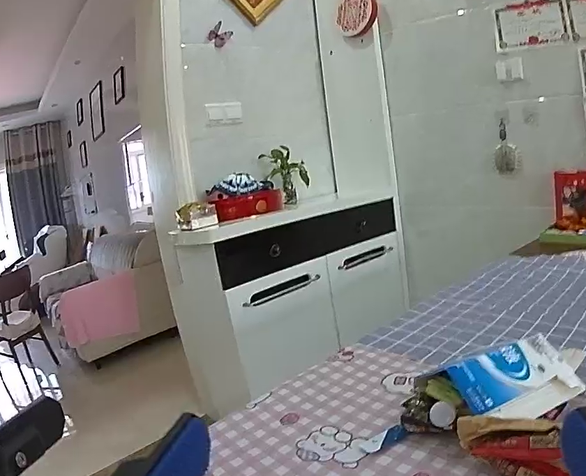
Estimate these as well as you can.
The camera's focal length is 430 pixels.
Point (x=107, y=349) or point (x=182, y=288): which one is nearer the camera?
Point (x=182, y=288).

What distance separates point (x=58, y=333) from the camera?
9.6 feet.

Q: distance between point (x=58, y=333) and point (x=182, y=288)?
6.7 feet.

